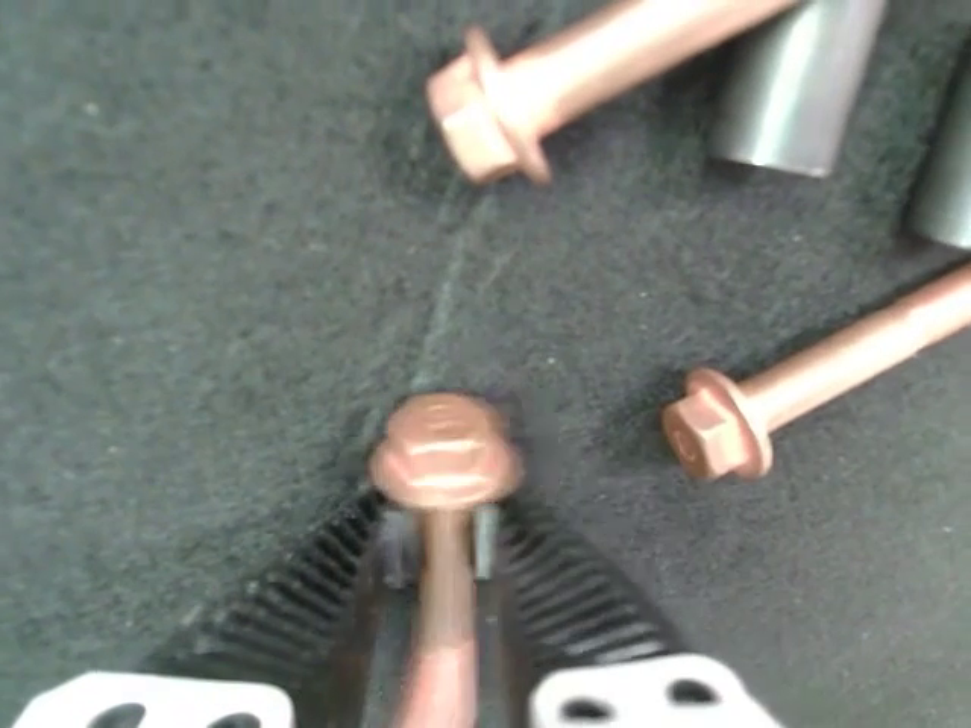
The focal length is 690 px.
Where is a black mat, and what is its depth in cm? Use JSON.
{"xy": [182, 273], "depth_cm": 9.7}
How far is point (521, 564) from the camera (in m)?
0.098
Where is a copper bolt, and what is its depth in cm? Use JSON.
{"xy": [445, 454], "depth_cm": 10.4}
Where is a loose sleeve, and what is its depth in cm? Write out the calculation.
Location: (797, 76)
Edge pixels: (735, 58), (856, 97)
Size in the image = √((856 - 735)² + (97 - 58)²) = 127 px
True size ≈ 1.8 cm
Depth = focal length · true size / size in the image = 690 · 1.8 / 127 = 9.8 cm
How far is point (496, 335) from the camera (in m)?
0.112
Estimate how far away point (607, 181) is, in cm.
10.4
